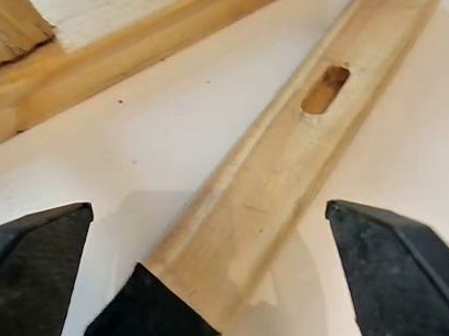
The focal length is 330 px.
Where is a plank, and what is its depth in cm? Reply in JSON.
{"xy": [211, 260], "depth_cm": 11.0}
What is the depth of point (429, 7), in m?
0.158
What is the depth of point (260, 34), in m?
0.174
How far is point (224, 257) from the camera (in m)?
0.110
